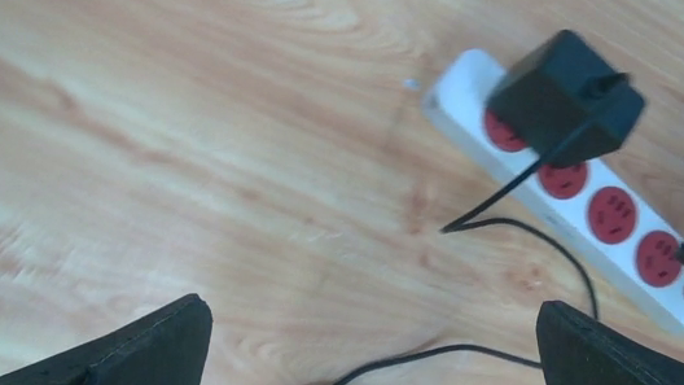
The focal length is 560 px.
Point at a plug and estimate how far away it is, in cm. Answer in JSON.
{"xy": [568, 103], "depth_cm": 28.1}
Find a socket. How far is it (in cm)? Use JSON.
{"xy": [617, 241], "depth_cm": 35.2}
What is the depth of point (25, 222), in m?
0.30
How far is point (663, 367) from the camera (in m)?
0.10
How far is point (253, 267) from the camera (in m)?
0.33
